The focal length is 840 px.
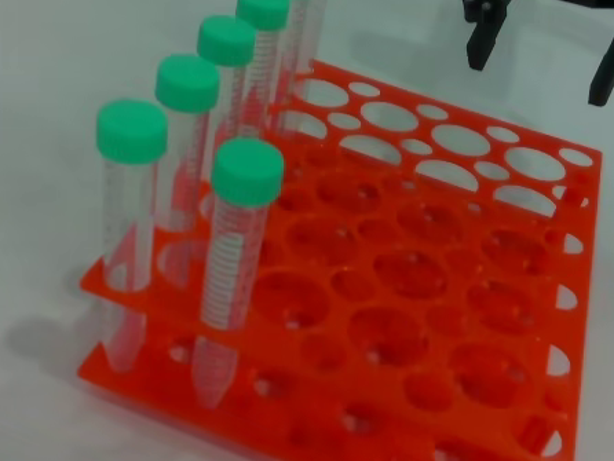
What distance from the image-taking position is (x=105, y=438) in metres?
0.302

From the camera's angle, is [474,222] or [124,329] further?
[474,222]

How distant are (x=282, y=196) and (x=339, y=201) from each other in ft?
0.081

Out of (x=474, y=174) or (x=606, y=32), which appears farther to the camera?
(x=606, y=32)

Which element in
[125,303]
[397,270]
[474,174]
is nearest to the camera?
[125,303]

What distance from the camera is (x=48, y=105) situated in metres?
0.450

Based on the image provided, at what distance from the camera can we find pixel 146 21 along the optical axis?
0.540 metres

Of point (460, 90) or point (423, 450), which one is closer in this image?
point (423, 450)

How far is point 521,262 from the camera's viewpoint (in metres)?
0.352

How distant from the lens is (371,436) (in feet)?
1.021

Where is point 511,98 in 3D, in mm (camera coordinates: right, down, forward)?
(135, -87, 555)

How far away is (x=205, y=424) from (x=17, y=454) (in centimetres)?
6.5

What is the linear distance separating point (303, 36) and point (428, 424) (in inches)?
7.87

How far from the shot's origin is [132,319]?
0.298m

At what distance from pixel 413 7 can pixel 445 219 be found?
1.075ft

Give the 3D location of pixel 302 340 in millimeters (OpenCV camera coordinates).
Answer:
(-2, 37, 285)

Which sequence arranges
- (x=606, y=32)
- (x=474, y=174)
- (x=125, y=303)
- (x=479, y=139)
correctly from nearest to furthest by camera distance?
1. (x=125, y=303)
2. (x=474, y=174)
3. (x=479, y=139)
4. (x=606, y=32)

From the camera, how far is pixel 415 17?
0.625 meters

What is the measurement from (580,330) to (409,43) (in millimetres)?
327

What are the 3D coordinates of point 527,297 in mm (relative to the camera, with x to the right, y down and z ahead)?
(84, 26, 322)

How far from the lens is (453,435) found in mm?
261

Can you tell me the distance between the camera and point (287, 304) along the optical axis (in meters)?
0.311

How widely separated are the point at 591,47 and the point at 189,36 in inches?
12.17
